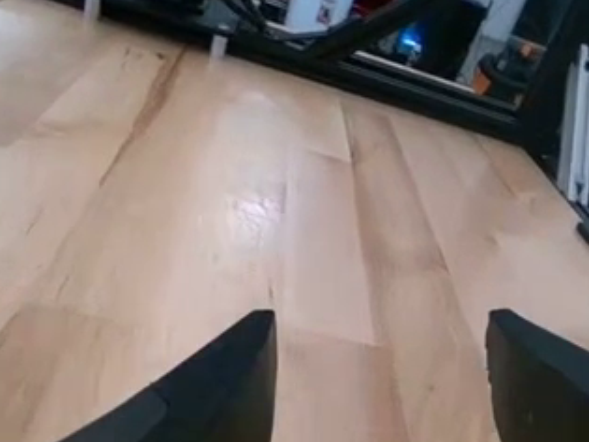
- Range to pixel (215, 137)? A rough figure will do.
- about 39 centimeters
- Say how far pixel (358, 208) is from pixel (444, 384). A rough figure will do.
- about 14 centimeters
- Which one is less deep in the scene, pixel (358, 208) or pixel (180, 338)?
- pixel (180, 338)
- What's the camera's distance to pixel (429, 332)? A rough figure will do.
- about 27 centimeters
- Can you tell how far pixel (406, 441) is from the camera? A rough figure will do.
- about 21 centimeters
